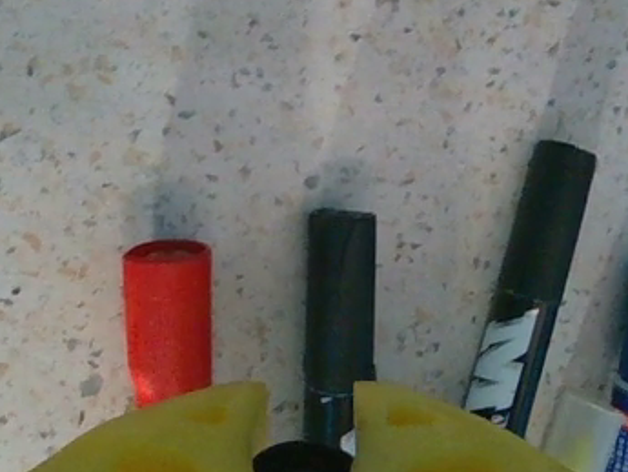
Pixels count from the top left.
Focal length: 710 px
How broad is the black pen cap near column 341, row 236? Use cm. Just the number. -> 1.5
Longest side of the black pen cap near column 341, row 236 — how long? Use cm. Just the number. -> 3.9
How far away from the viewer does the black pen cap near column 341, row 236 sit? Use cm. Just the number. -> 14.9
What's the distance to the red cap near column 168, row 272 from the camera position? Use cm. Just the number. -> 13.3
